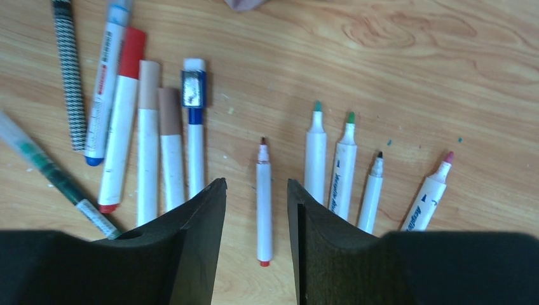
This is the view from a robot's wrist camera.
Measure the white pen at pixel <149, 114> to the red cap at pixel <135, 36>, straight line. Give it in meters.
Roughly 0.049 meters in a straight line.
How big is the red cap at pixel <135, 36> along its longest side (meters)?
It measures roughly 0.031 meters.
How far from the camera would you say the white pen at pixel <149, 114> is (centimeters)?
Maybe 17.6 centimeters.
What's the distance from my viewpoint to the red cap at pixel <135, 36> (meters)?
Around 0.171 meters.
